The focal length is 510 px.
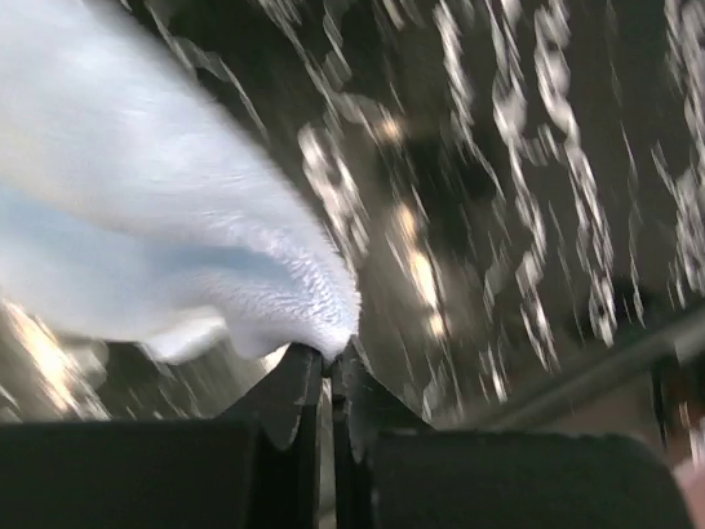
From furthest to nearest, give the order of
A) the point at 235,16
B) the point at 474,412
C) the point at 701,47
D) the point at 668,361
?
the point at 668,361
the point at 701,47
the point at 474,412
the point at 235,16

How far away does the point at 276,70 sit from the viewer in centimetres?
26.0

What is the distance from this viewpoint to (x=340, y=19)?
271 millimetres

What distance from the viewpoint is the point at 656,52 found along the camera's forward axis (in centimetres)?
37.2

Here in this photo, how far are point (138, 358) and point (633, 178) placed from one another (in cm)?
36.2

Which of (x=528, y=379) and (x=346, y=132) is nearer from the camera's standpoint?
(x=346, y=132)

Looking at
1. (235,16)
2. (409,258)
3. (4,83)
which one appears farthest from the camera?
(409,258)

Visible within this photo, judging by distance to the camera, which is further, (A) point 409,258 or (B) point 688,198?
(B) point 688,198

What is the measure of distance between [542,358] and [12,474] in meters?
0.38

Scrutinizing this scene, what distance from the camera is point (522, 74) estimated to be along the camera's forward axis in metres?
0.33

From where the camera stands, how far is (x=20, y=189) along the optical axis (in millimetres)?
203

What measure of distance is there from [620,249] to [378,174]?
0.704 ft

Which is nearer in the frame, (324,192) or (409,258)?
(324,192)

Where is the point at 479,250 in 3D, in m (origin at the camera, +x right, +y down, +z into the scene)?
(0.083, -0.009, 0.332)

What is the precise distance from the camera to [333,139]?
27.9 cm

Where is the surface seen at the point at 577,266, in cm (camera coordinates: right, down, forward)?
(16.4, 0.2, 37.1)

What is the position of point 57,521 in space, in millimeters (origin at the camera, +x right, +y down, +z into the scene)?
(-18, 15, 29)

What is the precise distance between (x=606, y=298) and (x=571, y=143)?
124 millimetres

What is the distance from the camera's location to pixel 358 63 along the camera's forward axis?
10.96 inches

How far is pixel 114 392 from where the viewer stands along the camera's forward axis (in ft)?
0.82

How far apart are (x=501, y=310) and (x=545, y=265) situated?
4.7 centimetres

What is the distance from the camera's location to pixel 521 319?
35.6 centimetres

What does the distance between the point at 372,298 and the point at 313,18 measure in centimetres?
15.8
